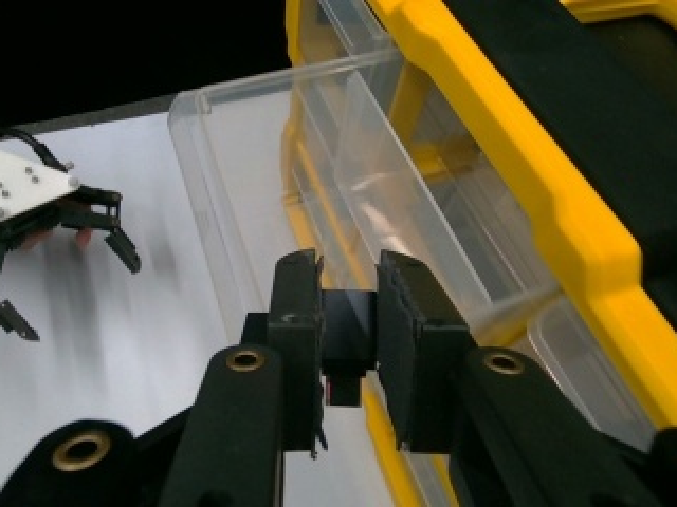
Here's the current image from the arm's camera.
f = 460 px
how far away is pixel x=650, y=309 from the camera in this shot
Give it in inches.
5.2 in from the camera.
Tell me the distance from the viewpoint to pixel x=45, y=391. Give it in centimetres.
38.0 cm.
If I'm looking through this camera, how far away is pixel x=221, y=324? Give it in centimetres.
43.4 cm or so.
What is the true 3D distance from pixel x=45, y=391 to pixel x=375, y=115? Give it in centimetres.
Close to 37.6 cm.
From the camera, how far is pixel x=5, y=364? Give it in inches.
Estimated at 15.2 in.
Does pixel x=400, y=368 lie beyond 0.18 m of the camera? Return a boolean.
false
